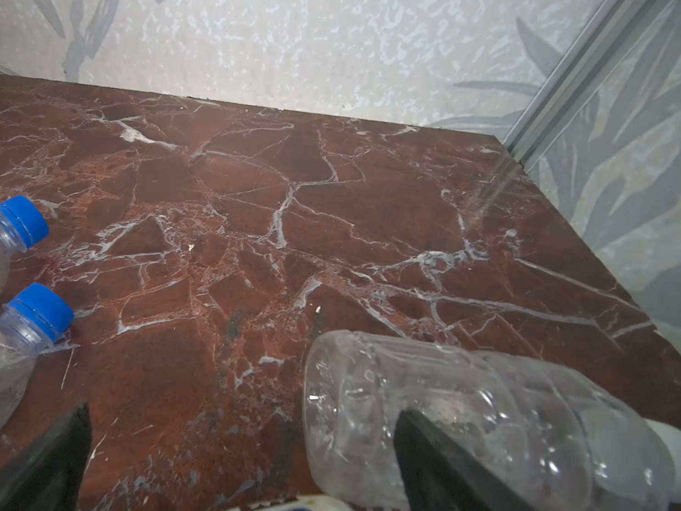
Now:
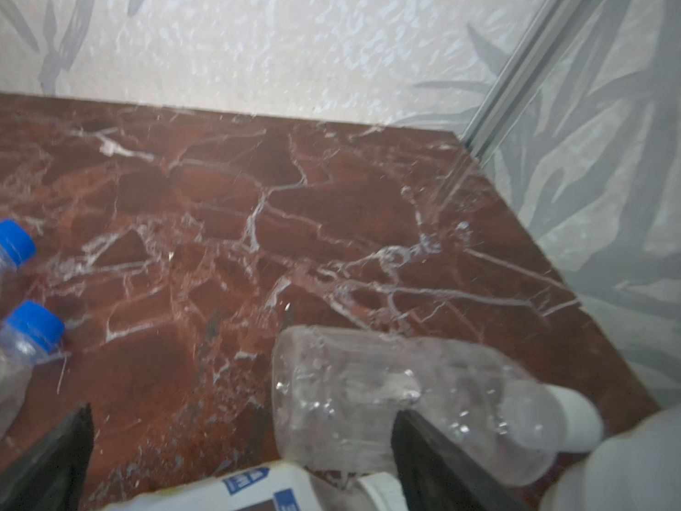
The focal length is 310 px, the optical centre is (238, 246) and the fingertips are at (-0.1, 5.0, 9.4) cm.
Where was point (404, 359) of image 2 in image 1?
[473, 376]
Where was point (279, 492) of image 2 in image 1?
out of view
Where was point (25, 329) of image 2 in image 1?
[30, 315]
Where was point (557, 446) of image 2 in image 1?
[667, 496]
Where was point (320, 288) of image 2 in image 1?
[355, 291]
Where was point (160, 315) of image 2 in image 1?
[178, 309]
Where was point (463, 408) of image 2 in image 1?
[551, 442]
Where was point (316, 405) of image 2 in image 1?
[369, 427]
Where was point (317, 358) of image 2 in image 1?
[369, 369]
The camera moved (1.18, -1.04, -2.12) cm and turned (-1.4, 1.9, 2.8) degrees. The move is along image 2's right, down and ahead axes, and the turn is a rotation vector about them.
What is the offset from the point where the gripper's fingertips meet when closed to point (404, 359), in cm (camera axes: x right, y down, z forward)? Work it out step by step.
Match in image 1: (473, 376)
Lens distortion: small
With the camera's turn undone = (473, 376) rotated by (1.4, -1.9, -2.8) degrees = (461, 353)
Shift in x = 461 − 404 = 57 px
Pixels from centre = 461 − 238 = 223 px
Depth = (focal length × move right − pixels from centre × move ahead) ÷ shift = (310 × 1.18 − 223 × (-2.12)) ÷ 57 = (365.8 − (-472.76)) ÷ 57 = 838.56 ÷ 57 = 14.7 cm
Right of the camera ≈ 7.9 cm
Down from the camera ≈ 5.0 cm
From the fingertips = (right, down, depth) − fingertips = (7.9, 5.0, 14.7) − (-0.1, 5.0, 9.4) = (8.0, 0.0, 5.3) cm
Would the fingertips close on that exact spot? no
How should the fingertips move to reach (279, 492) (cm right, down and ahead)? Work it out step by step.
Match in image 1: out of view, so can't triangulate
Depth by eye ≈ 12.0 cm
Right of the camera ≈ 1.6 cm
Down from the camera ≈ 8.9 cm
From the fingertips = (right, down, depth) − fingertips = (1.6, 8.9, 12.0) − (-0.1, 5.0, 9.4) = (1.7, 3.9, 2.6) cm
Would the fingertips close on that exact spot? no
